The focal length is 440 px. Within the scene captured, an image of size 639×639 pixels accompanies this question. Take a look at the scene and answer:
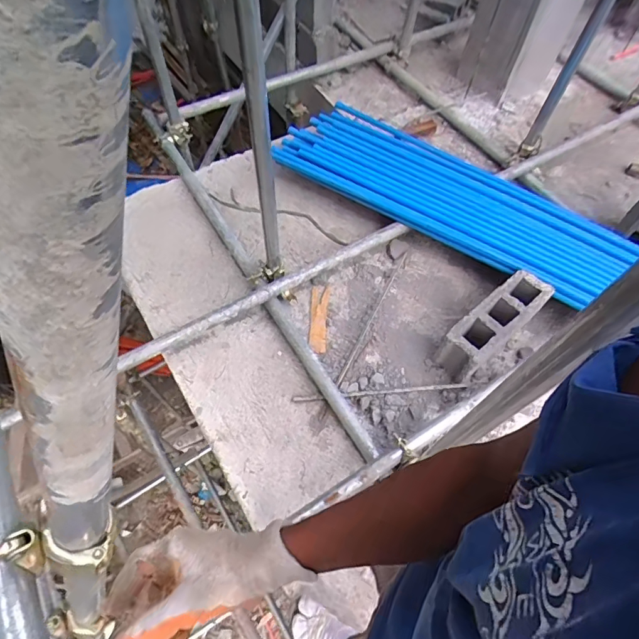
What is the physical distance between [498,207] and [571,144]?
35.49 inches

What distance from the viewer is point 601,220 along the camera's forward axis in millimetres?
2050

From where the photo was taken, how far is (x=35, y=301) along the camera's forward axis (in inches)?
6.07

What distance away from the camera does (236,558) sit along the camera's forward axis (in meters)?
0.377

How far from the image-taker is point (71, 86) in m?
0.107

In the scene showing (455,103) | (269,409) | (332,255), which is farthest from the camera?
(455,103)

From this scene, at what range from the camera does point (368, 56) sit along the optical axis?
6.677 feet

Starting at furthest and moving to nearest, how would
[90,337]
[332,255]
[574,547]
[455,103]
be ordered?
1. [455,103]
2. [332,255]
3. [574,547]
4. [90,337]

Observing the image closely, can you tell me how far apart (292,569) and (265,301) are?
1101 millimetres

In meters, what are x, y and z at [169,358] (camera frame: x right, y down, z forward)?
(-0.477, 0.125, 1.405)

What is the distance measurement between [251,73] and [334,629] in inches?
49.10

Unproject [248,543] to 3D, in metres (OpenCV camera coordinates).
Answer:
(-0.063, 0.198, 0.391)

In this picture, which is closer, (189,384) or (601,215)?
(189,384)

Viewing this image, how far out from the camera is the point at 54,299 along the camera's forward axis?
0.156 meters

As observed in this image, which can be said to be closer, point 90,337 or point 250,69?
point 90,337

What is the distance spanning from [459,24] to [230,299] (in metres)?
1.611

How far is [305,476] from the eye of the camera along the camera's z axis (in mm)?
1270

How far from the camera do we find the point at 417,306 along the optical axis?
1551mm

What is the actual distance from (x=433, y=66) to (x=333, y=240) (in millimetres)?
1208

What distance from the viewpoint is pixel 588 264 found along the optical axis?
144.4 centimetres

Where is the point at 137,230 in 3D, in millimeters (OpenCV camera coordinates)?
(-673, -331, 1635)

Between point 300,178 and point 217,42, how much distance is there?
1139mm

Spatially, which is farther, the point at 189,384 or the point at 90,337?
the point at 189,384
